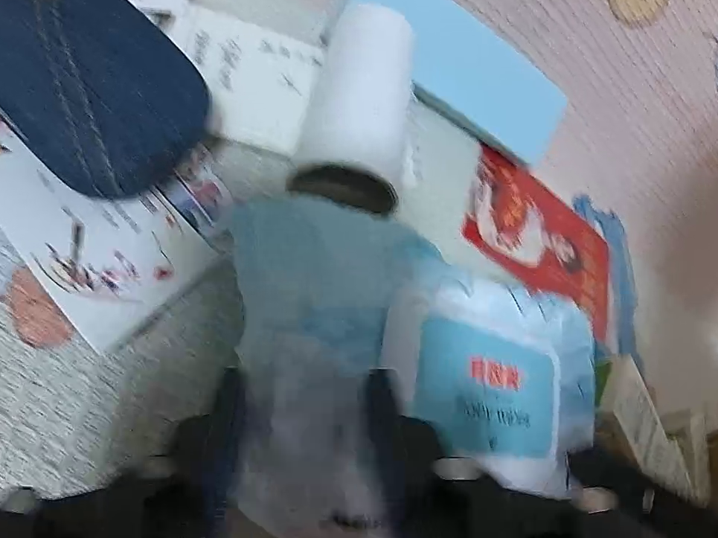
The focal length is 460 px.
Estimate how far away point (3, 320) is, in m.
0.128
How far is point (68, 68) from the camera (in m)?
0.132
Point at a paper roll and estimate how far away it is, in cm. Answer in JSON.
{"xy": [352, 141], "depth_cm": 16.5}
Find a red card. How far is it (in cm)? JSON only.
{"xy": [517, 222], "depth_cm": 27.4}
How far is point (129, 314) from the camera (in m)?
0.146
